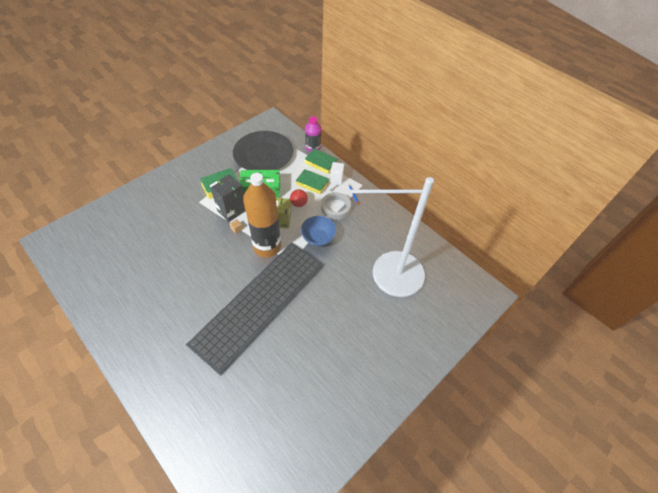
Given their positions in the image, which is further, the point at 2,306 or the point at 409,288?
the point at 2,306

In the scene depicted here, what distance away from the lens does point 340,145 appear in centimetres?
201.3

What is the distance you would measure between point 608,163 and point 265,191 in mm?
919

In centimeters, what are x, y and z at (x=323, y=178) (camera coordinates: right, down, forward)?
(-1.9, -23.8, 146.3)

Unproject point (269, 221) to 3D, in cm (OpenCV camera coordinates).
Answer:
(-16.6, -7.0, 116.0)

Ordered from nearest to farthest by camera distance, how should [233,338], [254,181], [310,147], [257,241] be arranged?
1. [254,181]
2. [233,338]
3. [257,241]
4. [310,147]

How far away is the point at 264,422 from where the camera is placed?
1.027 meters

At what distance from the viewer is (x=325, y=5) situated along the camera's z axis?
1.570 m

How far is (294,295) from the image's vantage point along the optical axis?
1217 mm

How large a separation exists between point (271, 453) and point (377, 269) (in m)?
0.582

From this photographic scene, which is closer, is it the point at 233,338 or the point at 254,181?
the point at 254,181

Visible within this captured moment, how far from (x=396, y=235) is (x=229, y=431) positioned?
0.757 metres

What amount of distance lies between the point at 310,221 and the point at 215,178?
37.2 cm

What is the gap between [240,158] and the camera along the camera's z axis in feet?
5.002

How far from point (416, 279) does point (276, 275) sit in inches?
16.55

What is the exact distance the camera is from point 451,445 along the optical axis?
172.4 centimetres

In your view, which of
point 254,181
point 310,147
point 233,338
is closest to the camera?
point 254,181

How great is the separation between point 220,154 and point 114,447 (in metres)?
1.248

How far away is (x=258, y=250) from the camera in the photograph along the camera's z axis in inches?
50.11

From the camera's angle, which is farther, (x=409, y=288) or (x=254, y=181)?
(x=409, y=288)

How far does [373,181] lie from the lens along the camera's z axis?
6.479 ft

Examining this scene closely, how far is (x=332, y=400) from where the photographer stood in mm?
1062

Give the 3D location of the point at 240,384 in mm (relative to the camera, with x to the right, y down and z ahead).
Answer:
(-228, 356, 1078)
